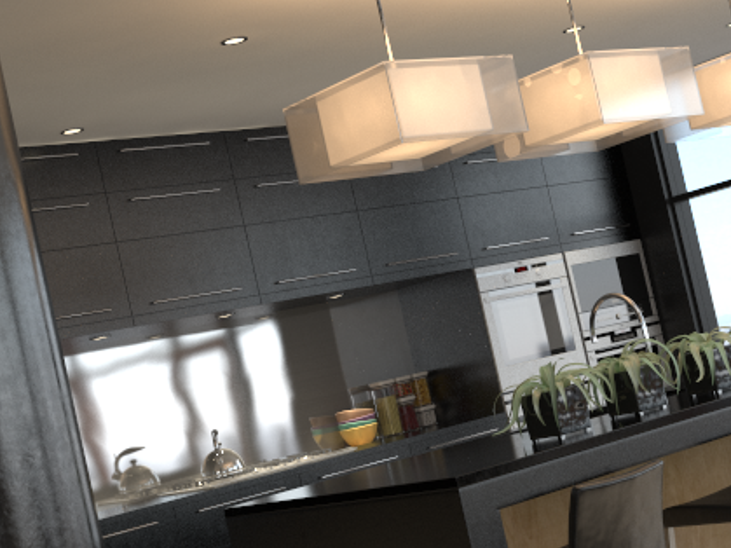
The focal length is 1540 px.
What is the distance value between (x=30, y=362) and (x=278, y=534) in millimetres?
1508

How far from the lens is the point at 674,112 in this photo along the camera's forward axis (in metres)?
5.42

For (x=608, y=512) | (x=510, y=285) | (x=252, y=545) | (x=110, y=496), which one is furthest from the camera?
(x=510, y=285)

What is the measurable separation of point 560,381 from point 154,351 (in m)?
3.69

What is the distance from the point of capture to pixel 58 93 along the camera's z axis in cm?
614

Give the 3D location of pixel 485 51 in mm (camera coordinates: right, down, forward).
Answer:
(561, -1031, 7134)

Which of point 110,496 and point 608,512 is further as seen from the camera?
point 110,496

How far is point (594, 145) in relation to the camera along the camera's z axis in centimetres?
593

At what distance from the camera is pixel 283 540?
479 centimetres

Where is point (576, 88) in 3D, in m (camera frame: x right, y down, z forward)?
(0.73, -0.64, 5.26)

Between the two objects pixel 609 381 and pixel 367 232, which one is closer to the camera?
pixel 609 381

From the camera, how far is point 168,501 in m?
7.10

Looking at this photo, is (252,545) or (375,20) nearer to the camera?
(252,545)

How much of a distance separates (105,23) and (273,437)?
3548mm

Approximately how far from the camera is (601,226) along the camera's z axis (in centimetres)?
919

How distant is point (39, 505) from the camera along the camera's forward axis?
3.45 meters

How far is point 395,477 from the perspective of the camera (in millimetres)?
4647

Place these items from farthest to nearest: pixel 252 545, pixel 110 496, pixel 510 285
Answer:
pixel 510 285
pixel 110 496
pixel 252 545

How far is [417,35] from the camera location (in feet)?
21.3

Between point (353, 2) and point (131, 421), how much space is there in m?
3.00

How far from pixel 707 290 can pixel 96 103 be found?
4248 mm

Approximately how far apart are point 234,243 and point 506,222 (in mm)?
1840

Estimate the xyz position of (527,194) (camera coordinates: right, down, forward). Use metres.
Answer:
(0.94, -0.46, 8.87)
